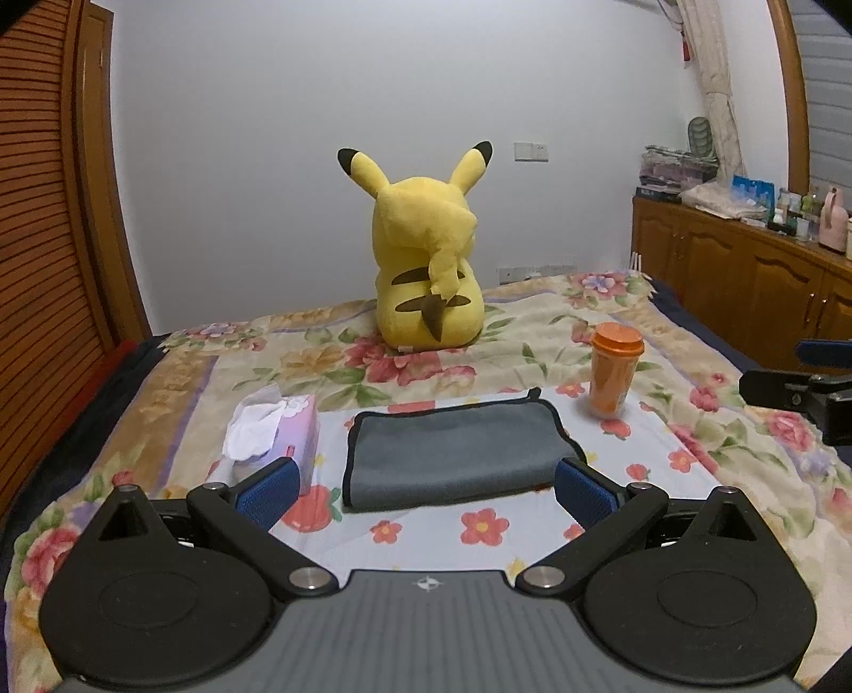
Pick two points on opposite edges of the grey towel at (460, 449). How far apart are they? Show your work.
Actual size ≈ 30.4 cm
Edge pixels: (346, 465), (567, 435)
Apparent size = √((567 − 346)² + (465 − 435)²) = 223 px
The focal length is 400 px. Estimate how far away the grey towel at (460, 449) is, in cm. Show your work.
Depth = focal length × actual size ÷ apparent size = 400 × 30.4 ÷ 223 = 54.5 cm
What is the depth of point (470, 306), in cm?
82.7
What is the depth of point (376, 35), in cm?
125.6
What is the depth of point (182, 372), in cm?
75.4
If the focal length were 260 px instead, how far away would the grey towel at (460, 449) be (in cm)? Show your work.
Depth = focal length × actual size ÷ apparent size = 260 × 30.4 ÷ 223 = 35.4 cm
